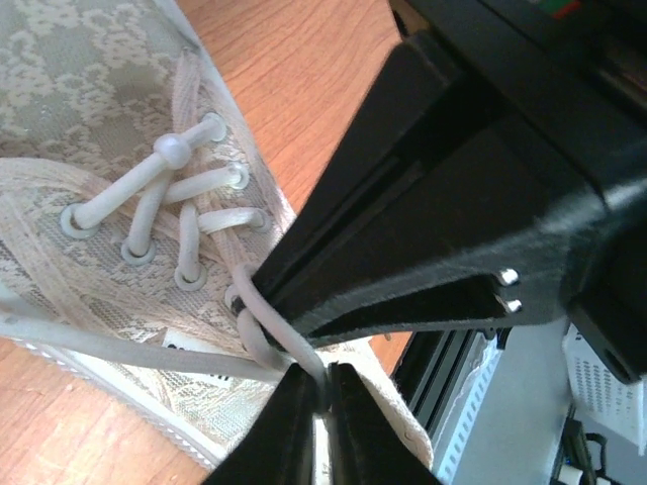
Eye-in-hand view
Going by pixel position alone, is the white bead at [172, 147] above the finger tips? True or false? True.
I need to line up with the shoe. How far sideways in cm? 5.0 left
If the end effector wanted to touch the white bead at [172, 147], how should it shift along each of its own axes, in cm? 4.0 left, 5.1 up, 3.3 forward
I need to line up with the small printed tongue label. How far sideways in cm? 4.1 left
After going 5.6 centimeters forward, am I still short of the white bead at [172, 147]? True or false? False.
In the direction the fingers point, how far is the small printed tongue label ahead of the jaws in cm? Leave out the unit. 1.7
